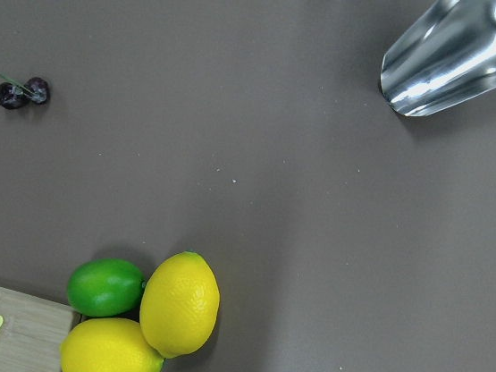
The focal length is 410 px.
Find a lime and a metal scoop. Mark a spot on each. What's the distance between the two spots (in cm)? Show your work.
Lime: pixel (104, 286), depth ≈ 36.3 cm
Metal scoop: pixel (467, 46), depth ≈ 36.0 cm
Difference in the image plane ≈ 38.1 cm
Depth difference = 36.3 - 36.0 = 0.3 cm
Total distance = sqrt(difference in the image plane^2 + depth difference^2) = sqrt(38.1^2 + 0.3^2) = 38.1 cm
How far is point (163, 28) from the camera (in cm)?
42.1
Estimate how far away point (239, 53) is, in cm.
40.8
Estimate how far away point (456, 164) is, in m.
0.376
